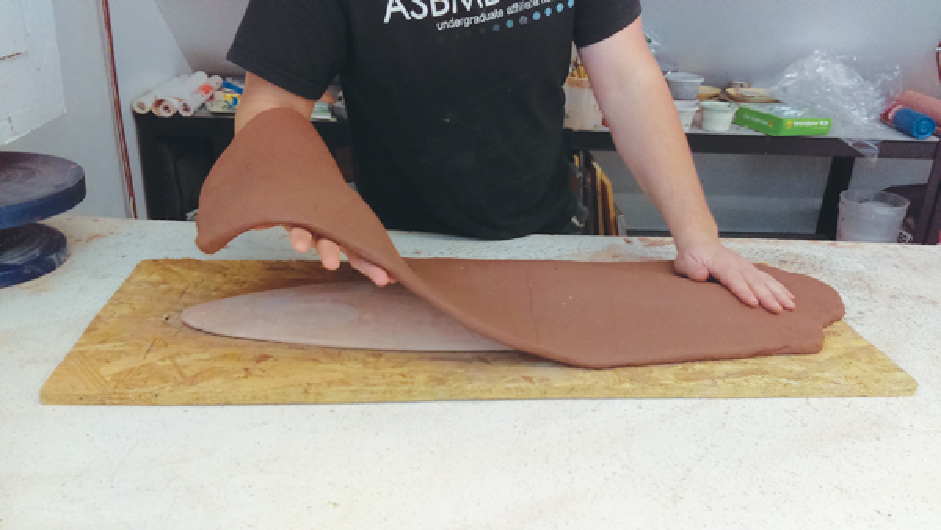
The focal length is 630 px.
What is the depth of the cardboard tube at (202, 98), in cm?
238.5
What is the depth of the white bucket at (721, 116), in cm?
241.0
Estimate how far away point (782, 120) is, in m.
2.383
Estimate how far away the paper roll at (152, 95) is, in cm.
222.5
